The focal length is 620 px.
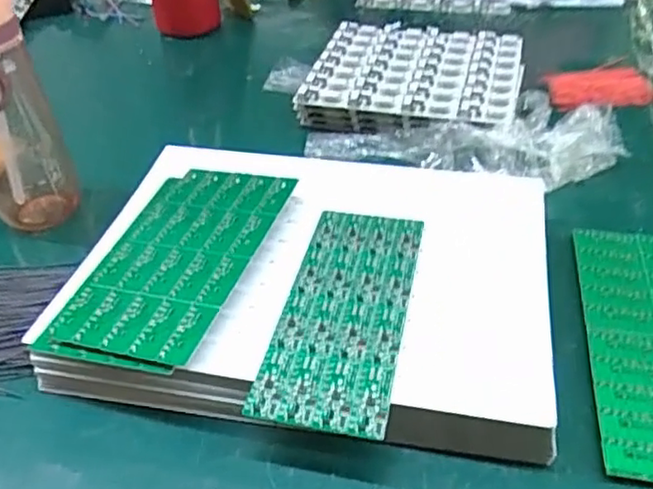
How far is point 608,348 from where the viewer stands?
0.411m

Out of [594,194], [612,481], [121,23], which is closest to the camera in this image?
[612,481]

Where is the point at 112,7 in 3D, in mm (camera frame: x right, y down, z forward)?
(-300, -332, 872)

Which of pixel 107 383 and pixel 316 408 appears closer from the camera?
pixel 316 408

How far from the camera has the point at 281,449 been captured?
376mm

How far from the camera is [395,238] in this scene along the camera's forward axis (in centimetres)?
46.0

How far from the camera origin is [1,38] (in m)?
0.434

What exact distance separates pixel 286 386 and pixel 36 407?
0.572 feet

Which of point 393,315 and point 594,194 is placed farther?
point 594,194

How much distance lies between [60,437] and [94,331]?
2.78 inches

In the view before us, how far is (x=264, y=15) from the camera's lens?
2.878 ft

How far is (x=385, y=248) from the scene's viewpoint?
0.451 m

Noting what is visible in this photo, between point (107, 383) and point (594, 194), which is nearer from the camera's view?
point (107, 383)

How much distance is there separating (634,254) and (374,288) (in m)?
0.210

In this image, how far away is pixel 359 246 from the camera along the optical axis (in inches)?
17.96

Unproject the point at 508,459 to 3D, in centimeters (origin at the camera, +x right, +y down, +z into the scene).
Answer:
(10.6, 12.5, 36.3)

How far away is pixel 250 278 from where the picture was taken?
0.438 metres

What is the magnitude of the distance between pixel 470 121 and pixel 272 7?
43.3cm

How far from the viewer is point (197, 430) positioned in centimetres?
38.8

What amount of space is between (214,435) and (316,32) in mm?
596

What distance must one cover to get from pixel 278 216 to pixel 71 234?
7.60 inches

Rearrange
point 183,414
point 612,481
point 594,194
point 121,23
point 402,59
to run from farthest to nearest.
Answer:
1. point 121,23
2. point 402,59
3. point 594,194
4. point 183,414
5. point 612,481

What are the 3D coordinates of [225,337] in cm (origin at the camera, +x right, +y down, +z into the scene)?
(-6.5, 6.0, 40.1)
